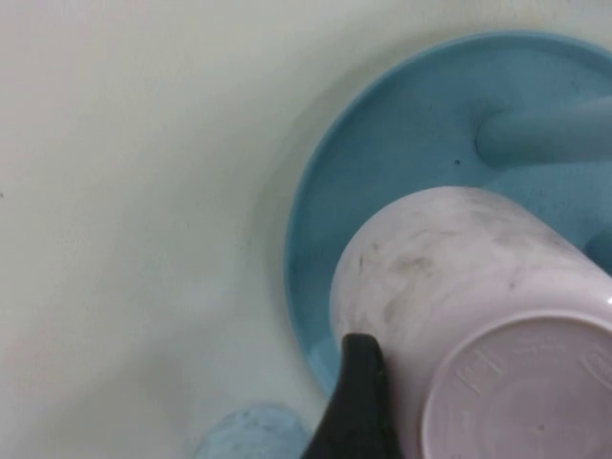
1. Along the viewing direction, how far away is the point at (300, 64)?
10.4 in
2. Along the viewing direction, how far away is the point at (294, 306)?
10.4 in
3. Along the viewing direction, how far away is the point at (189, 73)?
10.3 in
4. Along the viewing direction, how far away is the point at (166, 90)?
10.3 in
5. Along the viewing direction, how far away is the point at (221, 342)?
10.6 in
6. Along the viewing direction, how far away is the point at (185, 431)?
10.7 in
